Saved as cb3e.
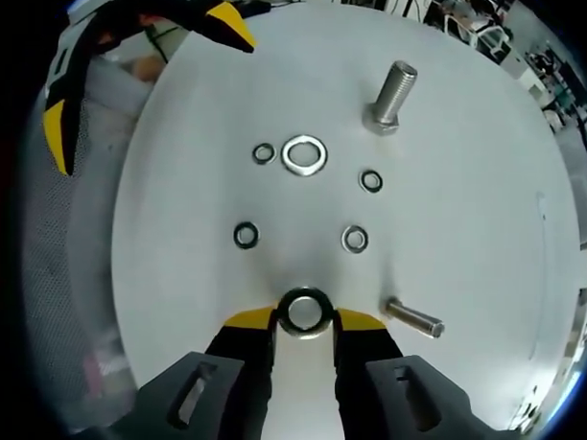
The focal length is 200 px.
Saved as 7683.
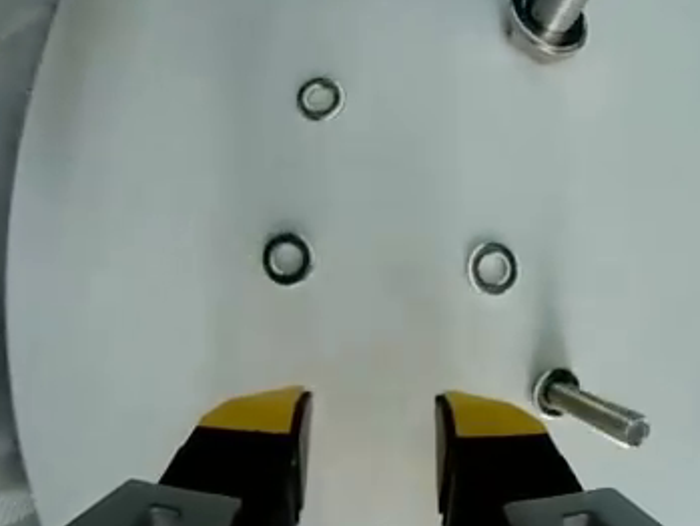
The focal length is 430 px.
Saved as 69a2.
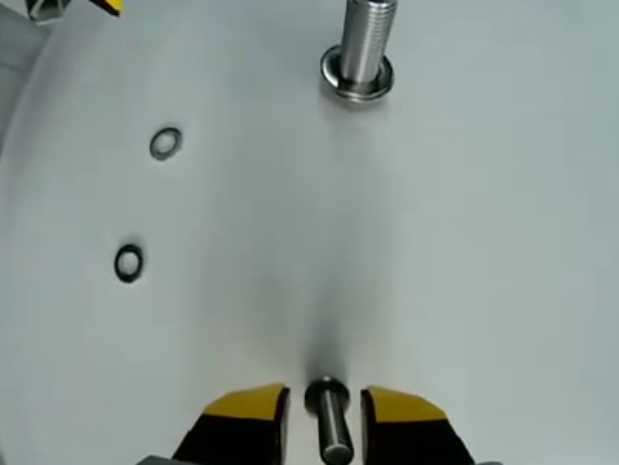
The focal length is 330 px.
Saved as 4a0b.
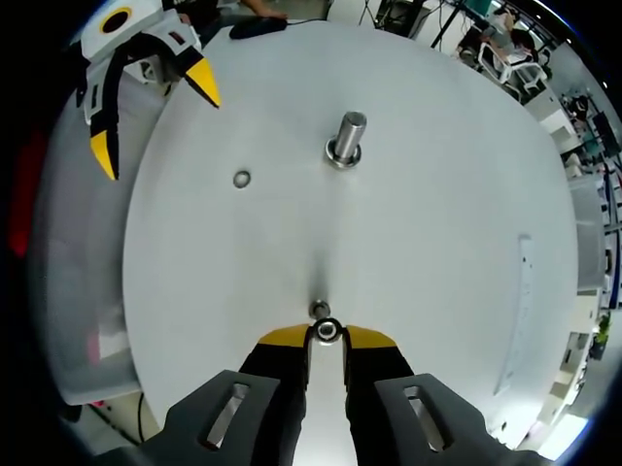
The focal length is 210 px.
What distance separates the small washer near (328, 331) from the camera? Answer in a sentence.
The scene depth at the small washer near (328, 331) is 11.8 centimetres.

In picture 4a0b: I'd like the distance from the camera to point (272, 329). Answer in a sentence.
From where the picture was taken, point (272, 329) is about 17.5 centimetres away.

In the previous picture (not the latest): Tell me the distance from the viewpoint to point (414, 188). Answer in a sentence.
As far as I can tell, point (414, 188) is 14.9 centimetres from the camera.

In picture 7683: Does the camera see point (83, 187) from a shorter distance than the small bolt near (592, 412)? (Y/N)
N

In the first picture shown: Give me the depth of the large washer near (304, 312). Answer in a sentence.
The distance between the lens and the large washer near (304, 312) is 12.2 centimetres.

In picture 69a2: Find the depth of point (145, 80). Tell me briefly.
The camera sees point (145, 80) at a depth of 16.4 centimetres.

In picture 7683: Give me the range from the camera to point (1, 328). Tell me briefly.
Looking through the camera, point (1, 328) is about 16.4 centimetres away.

